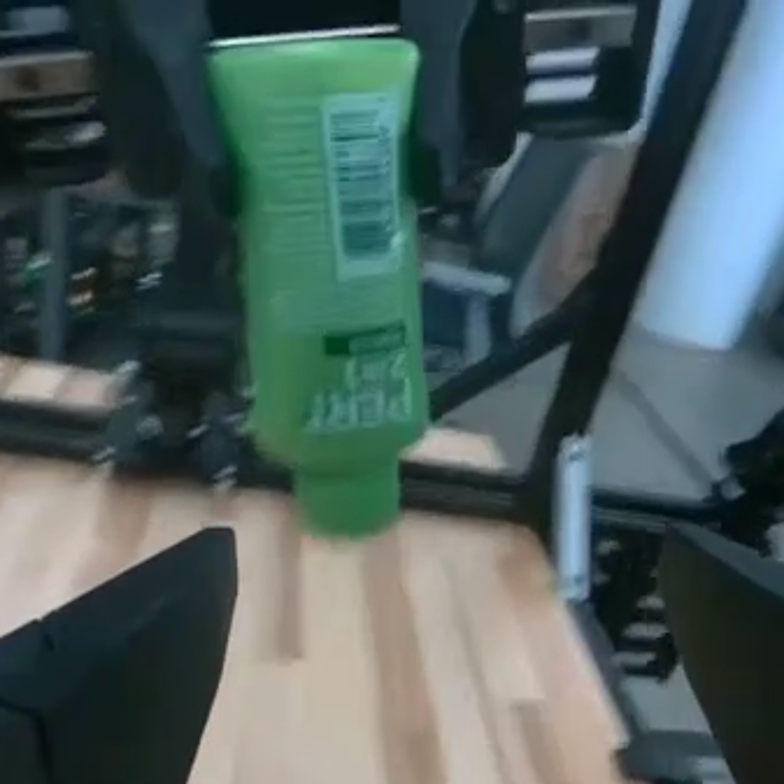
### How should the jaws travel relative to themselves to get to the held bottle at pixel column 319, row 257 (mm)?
23 mm to the left, 38 mm up, 41 mm forward

